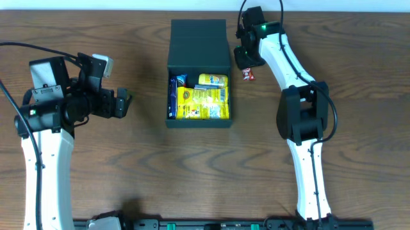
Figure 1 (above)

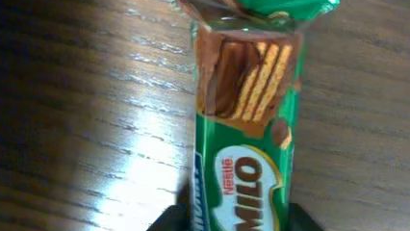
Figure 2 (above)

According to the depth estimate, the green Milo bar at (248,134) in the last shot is 7 cm from the camera.
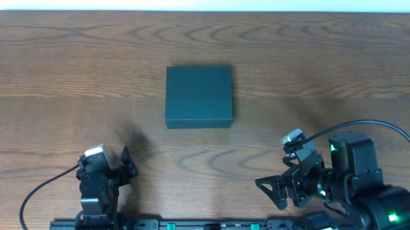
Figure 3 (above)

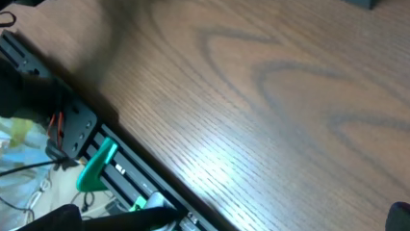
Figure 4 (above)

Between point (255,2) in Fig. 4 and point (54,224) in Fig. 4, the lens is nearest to point (54,224) in Fig. 4.
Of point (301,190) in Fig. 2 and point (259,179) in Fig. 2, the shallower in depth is point (259,179) in Fig. 2.
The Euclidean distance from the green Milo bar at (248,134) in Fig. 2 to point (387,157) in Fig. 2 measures 5 cm.
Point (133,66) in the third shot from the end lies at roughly 9 cm from the camera.
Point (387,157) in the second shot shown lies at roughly 9 cm from the camera.
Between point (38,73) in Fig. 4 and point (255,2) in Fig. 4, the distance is 35 cm.
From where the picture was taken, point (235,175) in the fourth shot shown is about 35 cm away.
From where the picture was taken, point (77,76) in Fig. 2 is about 9 cm away.
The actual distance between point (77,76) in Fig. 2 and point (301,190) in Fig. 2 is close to 7 cm.
